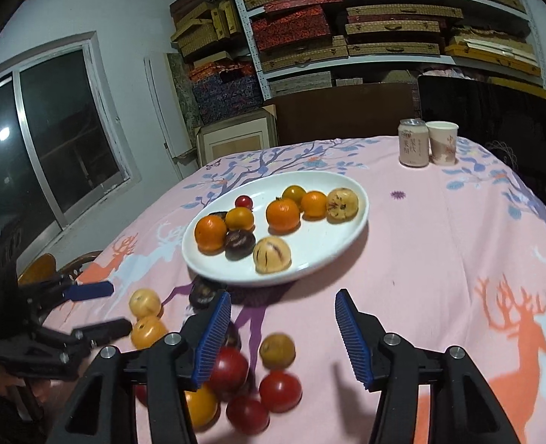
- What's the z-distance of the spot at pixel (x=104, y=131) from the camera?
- The spot at pixel (x=104, y=131) sits about 1.114 m away.
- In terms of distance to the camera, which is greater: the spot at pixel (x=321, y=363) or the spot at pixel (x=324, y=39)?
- I think the spot at pixel (x=324, y=39).
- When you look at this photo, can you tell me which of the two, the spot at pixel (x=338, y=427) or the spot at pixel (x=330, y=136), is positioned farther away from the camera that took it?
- The spot at pixel (x=330, y=136) is more distant.
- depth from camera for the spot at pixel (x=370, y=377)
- I'd say 0.058 m.
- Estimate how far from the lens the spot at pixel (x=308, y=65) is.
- It's roughly 1.131 m from the lens.
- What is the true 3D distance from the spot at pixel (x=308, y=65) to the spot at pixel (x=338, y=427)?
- About 1.480 m.
